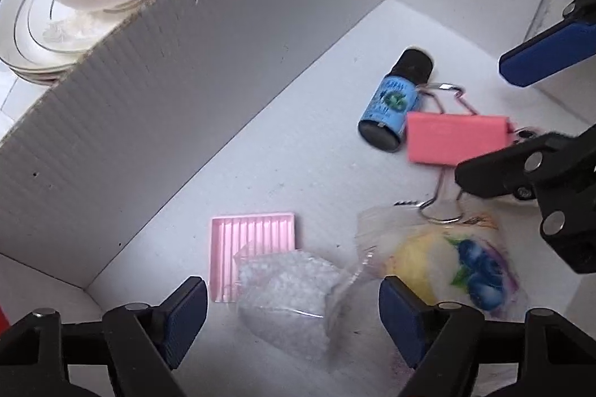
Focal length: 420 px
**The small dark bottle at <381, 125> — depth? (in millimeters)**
205

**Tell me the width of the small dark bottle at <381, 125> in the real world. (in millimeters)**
21

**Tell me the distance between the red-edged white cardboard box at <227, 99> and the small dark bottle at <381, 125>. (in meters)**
0.078

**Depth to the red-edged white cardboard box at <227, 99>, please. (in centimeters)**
21.2

